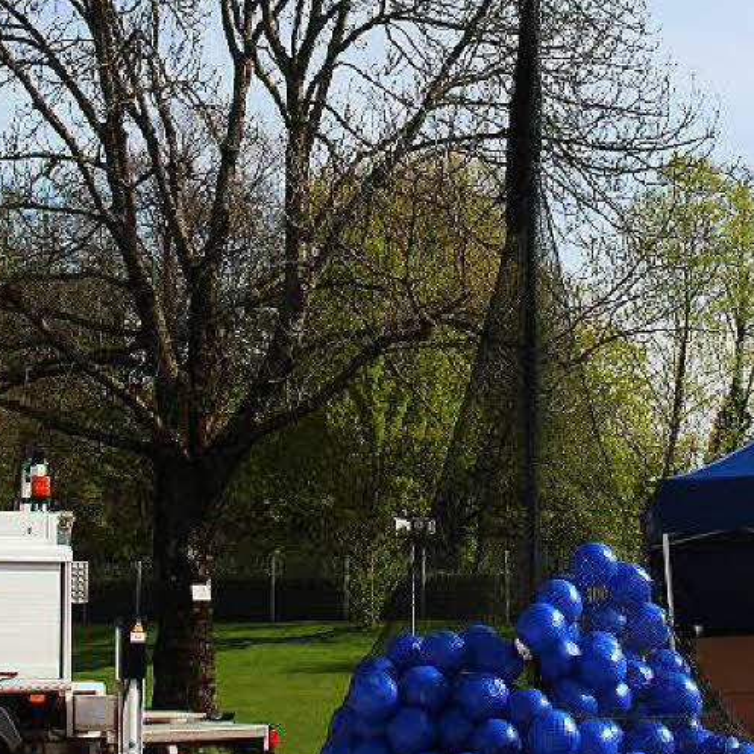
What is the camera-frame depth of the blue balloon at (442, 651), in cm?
1025.8
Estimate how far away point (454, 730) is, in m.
9.852
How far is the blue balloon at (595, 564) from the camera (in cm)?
1071.1
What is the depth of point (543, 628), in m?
9.984
